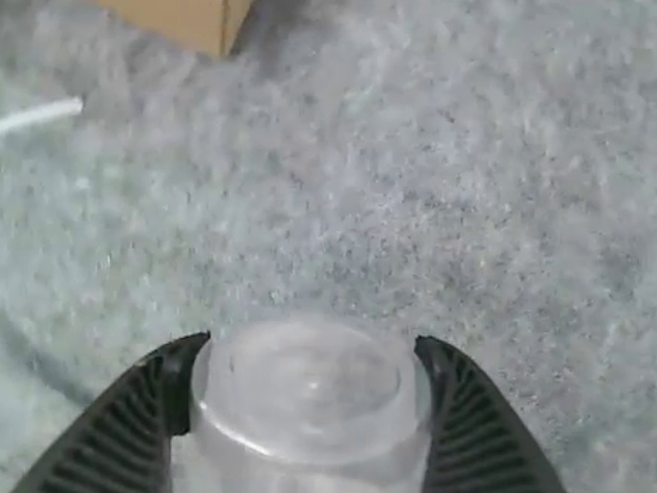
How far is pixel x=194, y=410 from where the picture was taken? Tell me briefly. Relative to the camera, pixel x=194, y=410 sits at a depth of 0.116 m.
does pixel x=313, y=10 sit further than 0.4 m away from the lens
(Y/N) N.
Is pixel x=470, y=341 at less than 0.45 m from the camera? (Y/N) Y.
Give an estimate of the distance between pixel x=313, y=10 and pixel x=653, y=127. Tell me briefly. From pixel x=313, y=10 to pixel x=653, y=127 it is 0.117 m.
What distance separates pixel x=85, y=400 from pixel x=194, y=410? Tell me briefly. Pixel x=194, y=410 lies at a distance from pixel x=85, y=400 of about 0.078 m.
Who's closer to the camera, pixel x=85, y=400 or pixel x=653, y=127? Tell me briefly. In the comparison between pixel x=85, y=400 and pixel x=653, y=127, the closer to the camera is pixel x=85, y=400.
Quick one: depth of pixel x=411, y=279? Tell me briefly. Measured from the camera, pixel x=411, y=279 is 0.198 m away.
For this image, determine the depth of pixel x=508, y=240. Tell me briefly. From the lens, pixel x=508, y=240 is about 0.204 m away.
